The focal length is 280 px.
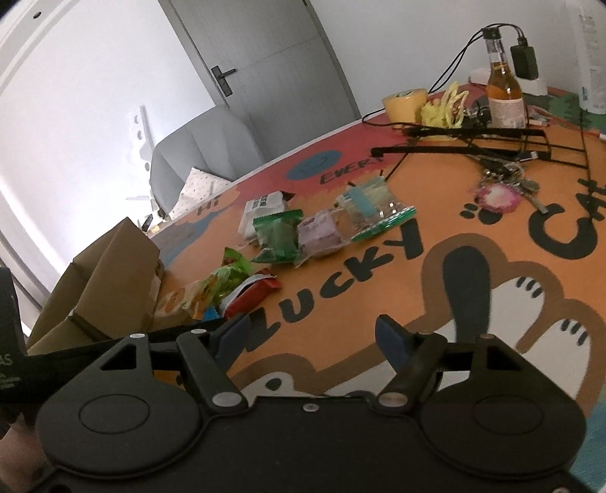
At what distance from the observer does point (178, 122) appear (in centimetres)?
164.7

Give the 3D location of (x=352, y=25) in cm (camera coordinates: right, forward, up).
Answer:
(21.8, 112.6, 117.4)

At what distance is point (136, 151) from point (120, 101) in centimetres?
40.1

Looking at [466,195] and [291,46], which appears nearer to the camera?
[466,195]

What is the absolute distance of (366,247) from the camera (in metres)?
0.245

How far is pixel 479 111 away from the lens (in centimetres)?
31.6

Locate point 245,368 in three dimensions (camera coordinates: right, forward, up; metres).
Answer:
(-0.050, 0.200, -0.091)

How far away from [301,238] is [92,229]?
242.8cm

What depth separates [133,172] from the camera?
1723 mm

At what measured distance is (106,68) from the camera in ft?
4.159

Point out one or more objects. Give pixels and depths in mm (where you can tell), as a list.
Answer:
- pink fob (496, 197): 214 mm
- yellow tape roll (403, 102): 386 mm
- green packet (278, 237): 268 mm
- black wire rack (474, 142)
- grey chair (201, 148): 1048 mm
- bottle (506, 89): 247 mm

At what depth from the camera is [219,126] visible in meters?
1.006

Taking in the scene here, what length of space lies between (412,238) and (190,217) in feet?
1.455

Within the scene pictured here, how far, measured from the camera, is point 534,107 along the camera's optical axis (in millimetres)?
300

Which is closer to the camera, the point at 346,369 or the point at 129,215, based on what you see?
the point at 346,369

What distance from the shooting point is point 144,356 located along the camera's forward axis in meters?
0.069

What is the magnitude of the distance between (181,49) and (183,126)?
3.020ft

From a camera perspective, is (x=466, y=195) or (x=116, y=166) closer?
(x=466, y=195)
